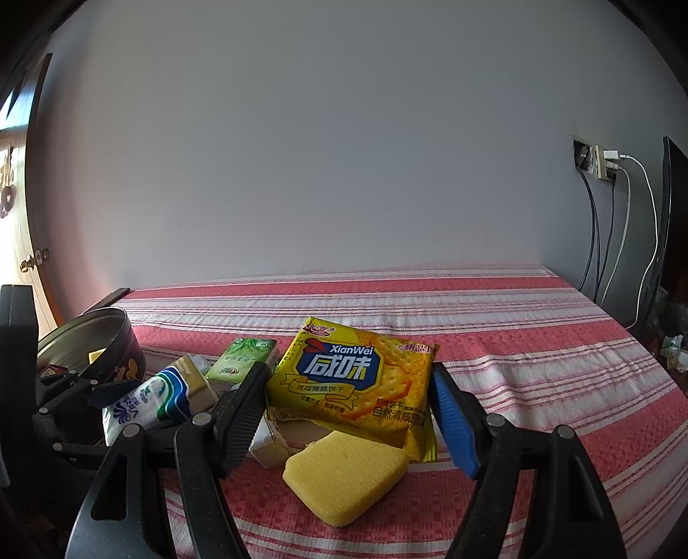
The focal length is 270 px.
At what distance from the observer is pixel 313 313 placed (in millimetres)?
368

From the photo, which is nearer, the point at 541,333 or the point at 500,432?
the point at 500,432

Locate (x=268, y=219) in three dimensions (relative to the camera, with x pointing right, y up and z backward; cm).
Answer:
(-15.2, 14.8, -48.0)

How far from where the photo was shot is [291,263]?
51.7 centimetres

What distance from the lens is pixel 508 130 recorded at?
1.198ft

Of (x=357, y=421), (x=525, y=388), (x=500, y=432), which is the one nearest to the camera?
(x=500, y=432)

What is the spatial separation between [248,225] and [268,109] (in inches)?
9.20

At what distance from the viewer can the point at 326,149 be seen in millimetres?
418

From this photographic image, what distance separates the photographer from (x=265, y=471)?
15.4cm

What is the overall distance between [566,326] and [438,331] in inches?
7.53

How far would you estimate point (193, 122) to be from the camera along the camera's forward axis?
1.285 ft

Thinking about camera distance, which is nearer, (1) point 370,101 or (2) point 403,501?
(2) point 403,501

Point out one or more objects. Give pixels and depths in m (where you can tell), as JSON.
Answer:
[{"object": "yellow XianWei cracker packet", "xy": [353, 379], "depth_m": 0.106}, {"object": "Vinda pack", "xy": [146, 400], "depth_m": 0.148}, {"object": "dark screen", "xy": [671, 224]}]

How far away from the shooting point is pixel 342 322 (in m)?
0.340

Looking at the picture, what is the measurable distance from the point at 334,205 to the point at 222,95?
0.336m

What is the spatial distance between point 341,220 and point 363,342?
0.387m

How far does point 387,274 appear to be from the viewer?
478 millimetres

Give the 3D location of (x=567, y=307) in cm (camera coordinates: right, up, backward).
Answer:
(34.2, -1.8, -30.6)
